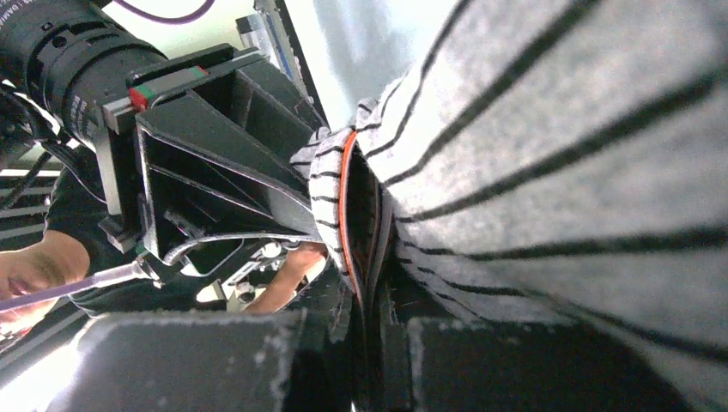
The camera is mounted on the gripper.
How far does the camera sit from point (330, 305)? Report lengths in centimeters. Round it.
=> 8 cm.
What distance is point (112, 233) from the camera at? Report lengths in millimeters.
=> 176 mm.
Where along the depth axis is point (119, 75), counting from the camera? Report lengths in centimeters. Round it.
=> 16 cm.
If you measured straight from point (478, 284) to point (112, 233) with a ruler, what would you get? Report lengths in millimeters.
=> 174 mm.
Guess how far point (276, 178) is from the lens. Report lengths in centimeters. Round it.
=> 13 cm.
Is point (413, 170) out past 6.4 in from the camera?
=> No.
